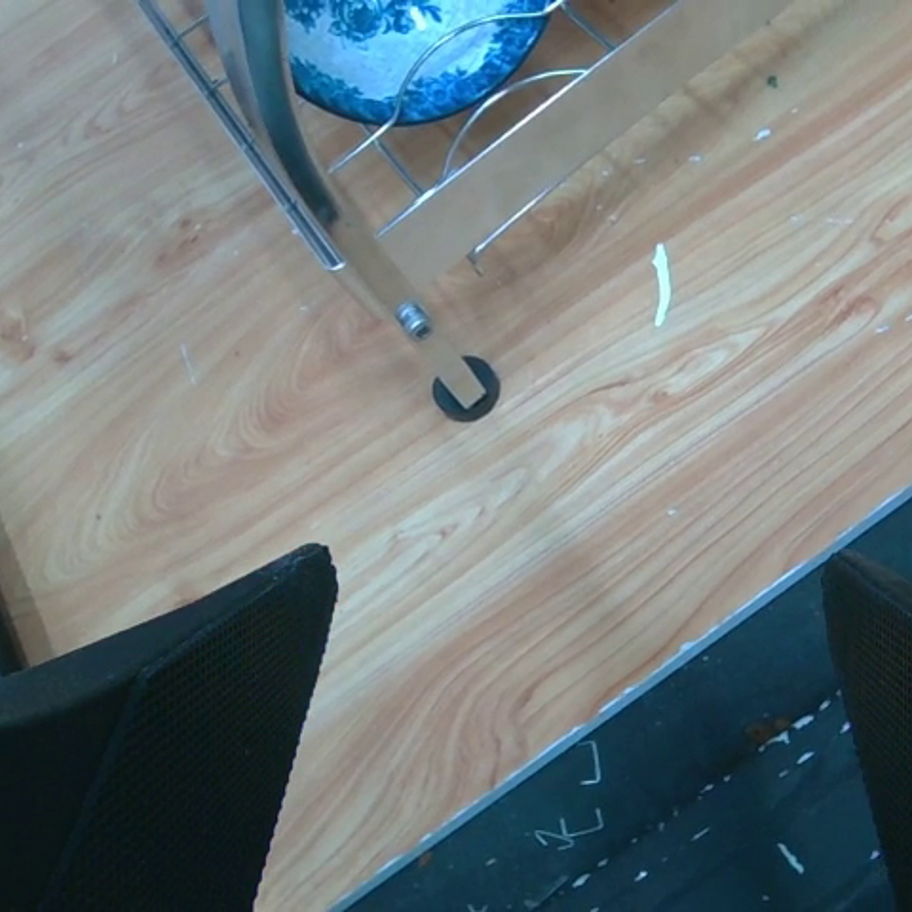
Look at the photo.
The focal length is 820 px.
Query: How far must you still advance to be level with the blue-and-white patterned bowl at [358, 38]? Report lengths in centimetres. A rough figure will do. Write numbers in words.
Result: twenty-three centimetres
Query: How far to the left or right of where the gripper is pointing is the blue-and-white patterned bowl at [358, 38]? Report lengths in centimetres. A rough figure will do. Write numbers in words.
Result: eight centimetres left
